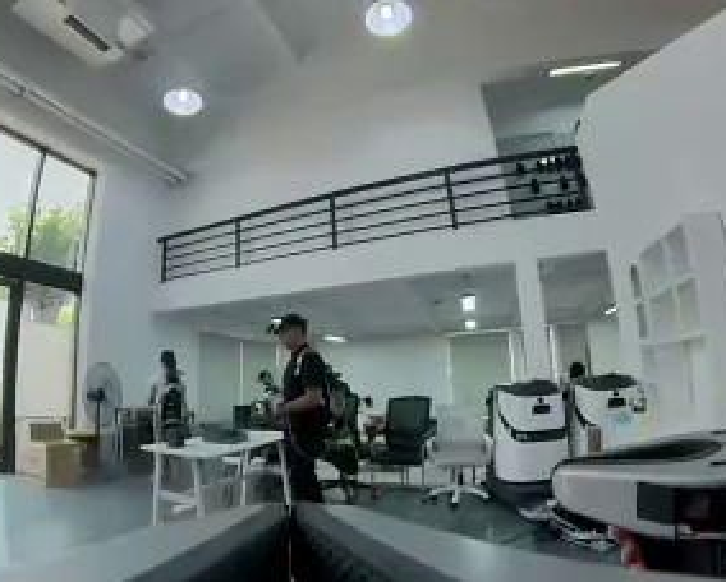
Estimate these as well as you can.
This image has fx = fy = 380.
**Question:** Check whether the distance from the camera to the spot at pixel [481, 220] exceeds 6.6 m. Answer yes or no.
**Answer:** No

**Question:** Find the distance between the spot at pixel [497, 322] and the spot at pixel [146, 14]. I need it in m. Number only.
**Answer:** 7.52

**Question:** Which is farther away in this picture, the spot at pixel [499, 218] or the spot at pixel [497, 322]?
**Answer:** spot at pixel [497, 322]

